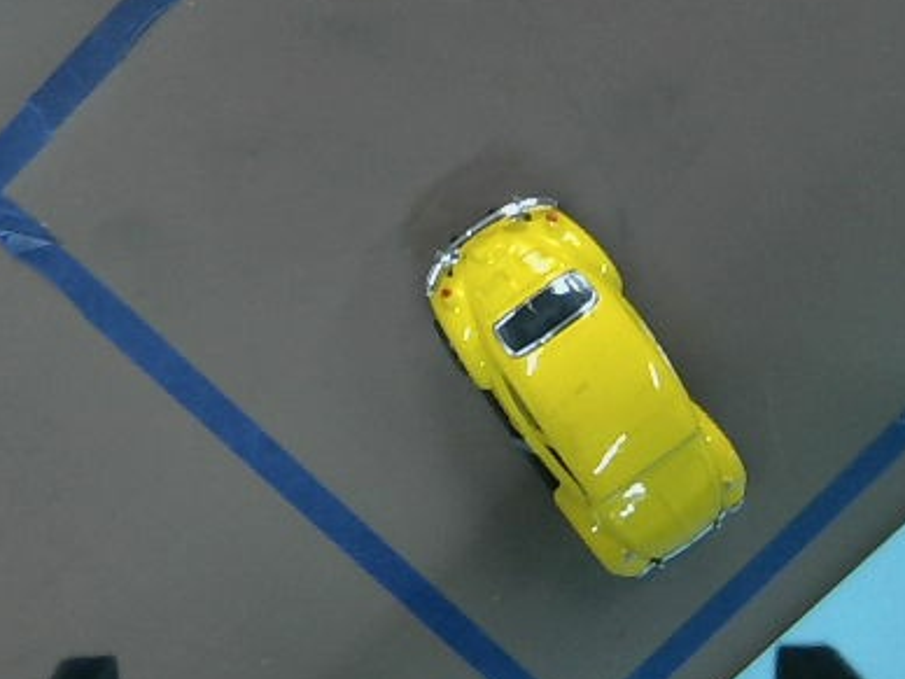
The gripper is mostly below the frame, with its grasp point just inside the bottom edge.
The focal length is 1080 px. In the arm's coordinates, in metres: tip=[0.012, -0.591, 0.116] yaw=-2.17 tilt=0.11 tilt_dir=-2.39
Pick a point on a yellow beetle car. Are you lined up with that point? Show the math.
Yellow beetle car: pixel (537, 323)
Spot straight below the gripper: (350, 423)
Error right in the picture ≈ 0.044 m
Error up in the picture ≈ 0.033 m
Picture right, in the arm's axes = (cos(yaw), sin(yaw)) = (cos(-2.17), sin(-2.17)) = (-0.564, -0.826)
Picture up, in the arm's axes = (-sin(yaw), cos(yaw)) = (0.826, -0.564)
Move = error right · picture right + error up · picture up = 0.044 · (-0.564, -0.826) + 0.033 · (0.826, -0.564) = (0.002, -0.055) m
Goal = tip + move = (0.012, -0.591) + (0.002, -0.055) = (0.014, -0.646) m
Length of the move = √(0.002² + (-0.055)²) = 0.055 m
Lined up (within 0.02 m)? 0.055 ≥ 0.02, so no
